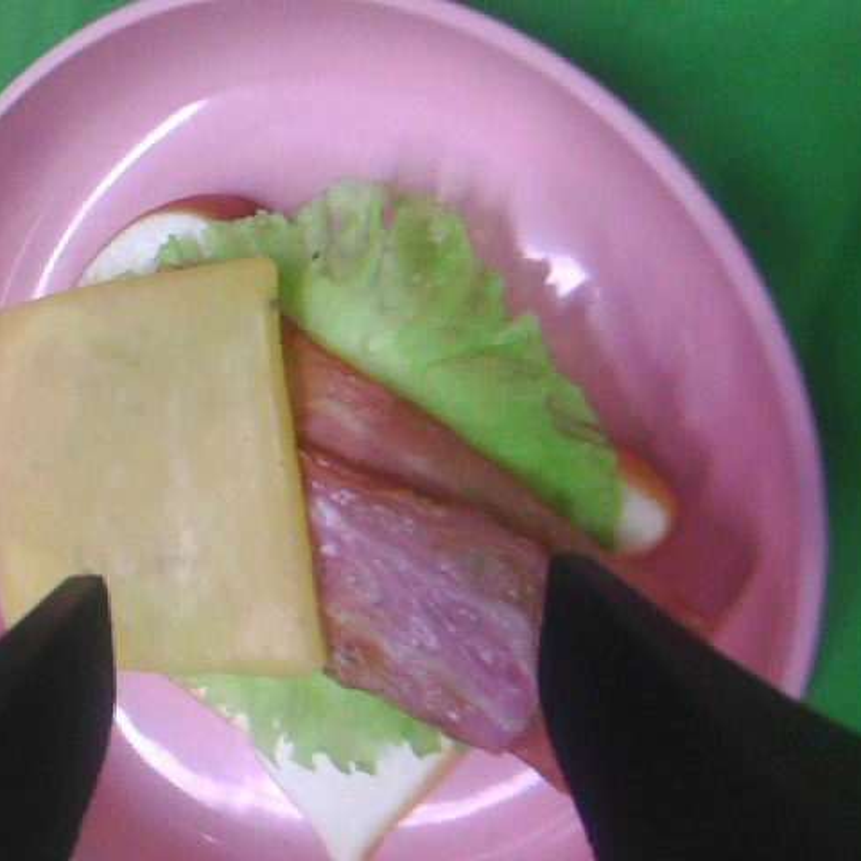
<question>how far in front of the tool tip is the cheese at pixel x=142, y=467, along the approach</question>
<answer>2.8 in</answer>
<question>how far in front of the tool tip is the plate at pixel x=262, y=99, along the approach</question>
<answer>4.0 in</answer>
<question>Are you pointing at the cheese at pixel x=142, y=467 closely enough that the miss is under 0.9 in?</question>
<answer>no</answer>
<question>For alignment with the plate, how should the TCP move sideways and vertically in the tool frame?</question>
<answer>0.3 in to the left / 2.5 in up</answer>
